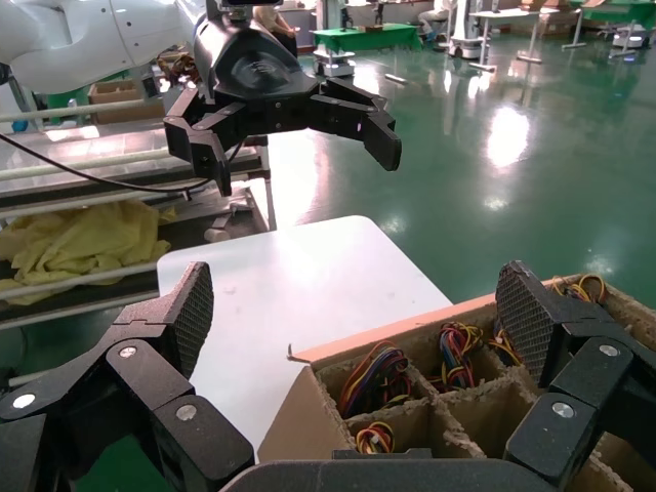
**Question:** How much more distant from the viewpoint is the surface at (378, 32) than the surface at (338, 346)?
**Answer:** My estimate is 5.44 m.

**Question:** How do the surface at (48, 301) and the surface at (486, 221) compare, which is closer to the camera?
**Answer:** The nearer one is the surface at (48, 301).

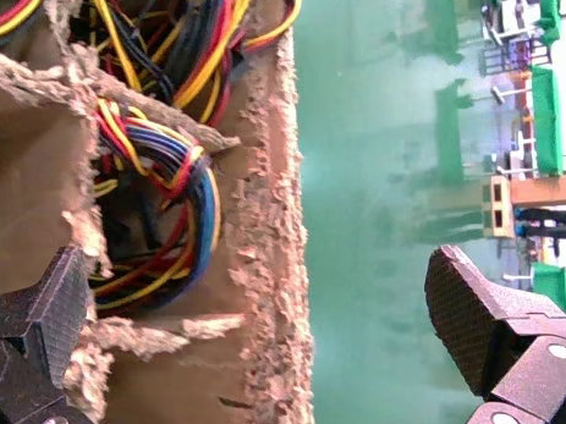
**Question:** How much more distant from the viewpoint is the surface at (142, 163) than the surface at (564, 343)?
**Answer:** My estimate is 0.08 m.

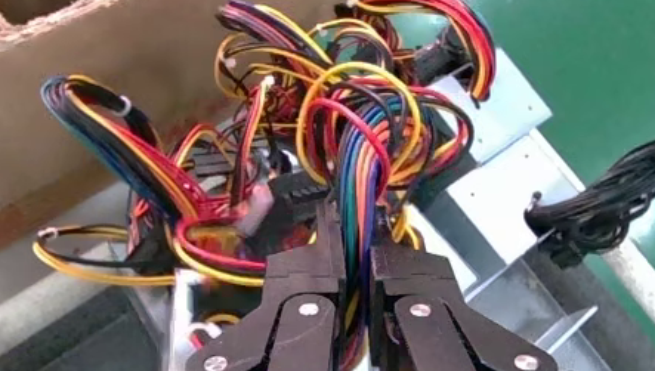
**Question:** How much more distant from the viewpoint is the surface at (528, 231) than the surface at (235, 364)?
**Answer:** My estimate is 0.33 m.

